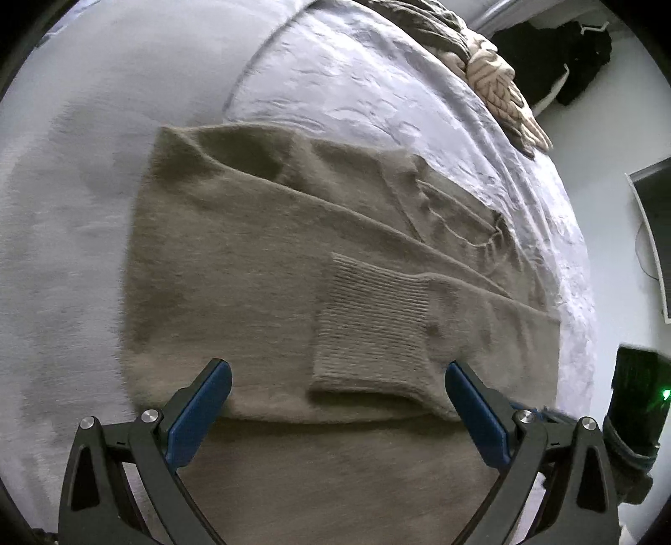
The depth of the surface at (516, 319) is 23.4cm.
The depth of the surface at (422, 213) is 20.3cm.
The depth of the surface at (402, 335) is 16.8cm.
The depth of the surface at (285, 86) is 18.3cm.
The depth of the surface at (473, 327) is 19.8cm.
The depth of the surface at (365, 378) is 14.8cm.
